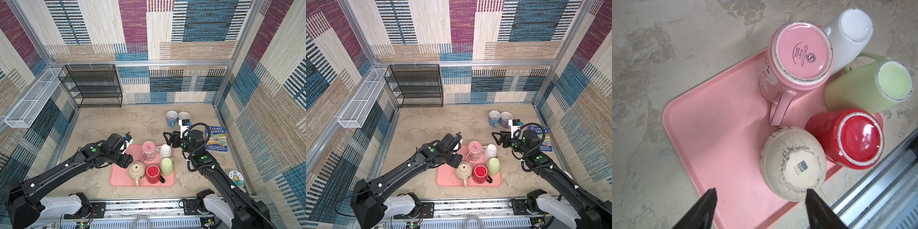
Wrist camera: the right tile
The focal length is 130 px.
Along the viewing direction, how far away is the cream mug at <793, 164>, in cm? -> The cream mug at <793, 164> lies at roughly 17 centimetres from the camera.
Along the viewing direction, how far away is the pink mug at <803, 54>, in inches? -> The distance from the camera to the pink mug at <803, 54> is 6 inches.
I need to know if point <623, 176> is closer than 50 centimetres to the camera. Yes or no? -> Yes
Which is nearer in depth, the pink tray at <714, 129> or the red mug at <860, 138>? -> Between the red mug at <860, 138> and the pink tray at <714, 129>, the nearer to the camera turns out to be the red mug.
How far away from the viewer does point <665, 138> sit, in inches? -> From where the picture was taken, point <665, 138> is about 9 inches away.
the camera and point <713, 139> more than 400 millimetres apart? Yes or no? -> No
